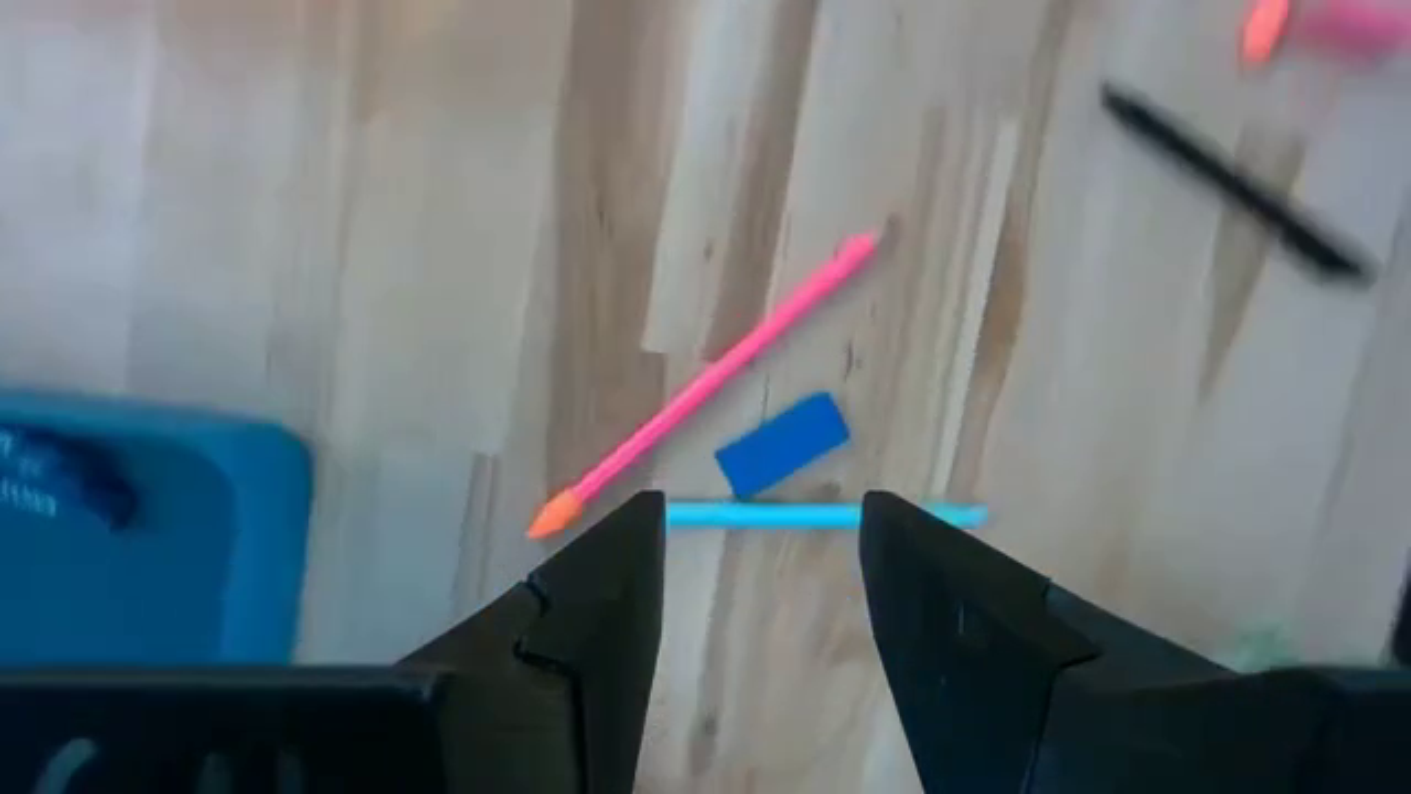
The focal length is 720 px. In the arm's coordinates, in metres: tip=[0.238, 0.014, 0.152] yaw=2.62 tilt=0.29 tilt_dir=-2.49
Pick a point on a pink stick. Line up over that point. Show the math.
Pink stick: pixel (706, 395)
Going straight down, the gripper lands at: (688, 416)
Offset right in the image ≈ 0.007 m
Offset up in the image ≈ 0.008 m
Image right, in the arm's axes = (cos(yaw), sin(yaw)) = (cos(2.62), sin(2.62)) = (-0.867, 0.498)
Image up, in the arm's axes = (-sin(yaw), cos(yaw)) = (-0.498, -0.867)
Move = offset right × image right + offset up × image up = 0.007 × (-0.867, 0.498) + 0.008 × (-0.498, -0.867) = (-0.010, -0.003) m
New position = tip + move = (0.238, 0.014) + (-0.010, -0.003) = (0.228, 0.011) m
Distance to move = √((-0.010)² + (-0.003)²) = 0.010 m
Lined up already (within 0.02 m)? 0.010 < 0.02, so yes
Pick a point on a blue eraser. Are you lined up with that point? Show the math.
Blue eraser: pixel (785, 444)
Going straight down, the gripper lands at: (688, 416)
Offset right in the image ≈ 0.038 m
Offset up in the image ≈ -0.012 m
Image right, in the arm's axes = (cos(yaw), sin(yaw)) = (cos(2.62), sin(2.62)) = (-0.867, 0.498)
Image up, in the arm's axes = (-sin(yaw), cos(yaw)) = (-0.498, -0.867)
Move = offset right × image right + offset up × image up = 0.038 × (-0.867, 0.498) + (-0.012) × (-0.498, -0.867) = (-0.027, 0.029) m
New position = tip + move = (0.238, 0.014) + (-0.027, 0.029) = (0.211, 0.043) m
Distance to move = √((-0.027)² + 0.029²) = 0.040 m
Lined up (within 0.02 m)? 0.040 ≥ 0.02, so no
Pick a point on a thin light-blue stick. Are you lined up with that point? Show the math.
Thin light-blue stick: pixel (821, 514)
Going straight down, the gripper lands at: (688, 416)
Offset right in the image ≈ 0.052 m
Offset up in the image ≈ -0.040 m
Image right, in the arm's axes = (cos(yaw), sin(yaw)) = (cos(2.62), sin(2.62)) = (-0.867, 0.498)
Image up, in the arm's axes = (-sin(yaw), cos(yaw)) = (-0.498, -0.867)
Move = offset right × image right + offset up × image up = 0.052 × (-0.867, 0.498) + (-0.040) × (-0.498, -0.867) = (-0.025, 0.061) m
New position = tip + move = (0.238, 0.014) + (-0.025, 0.061) = (0.213, 0.075) m
Distance to move = √((-0.025)² + 0.061²) = 0.066 m
Lined up (within 0.02 m)? 0.066 ≥ 0.02, so no
